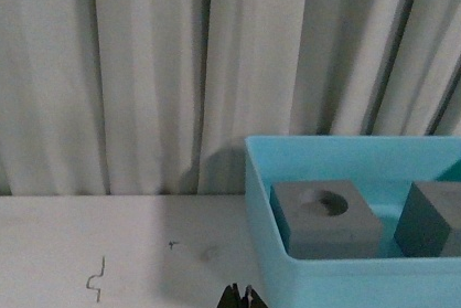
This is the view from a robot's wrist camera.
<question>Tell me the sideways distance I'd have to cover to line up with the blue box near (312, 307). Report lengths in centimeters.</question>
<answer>9.7 cm to the right, approximately.</answer>
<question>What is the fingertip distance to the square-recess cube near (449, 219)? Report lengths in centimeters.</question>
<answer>It measures 40.6 cm.</answer>
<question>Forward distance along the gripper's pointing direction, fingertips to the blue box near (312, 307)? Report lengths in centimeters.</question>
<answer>Still 20.4 cm.</answer>
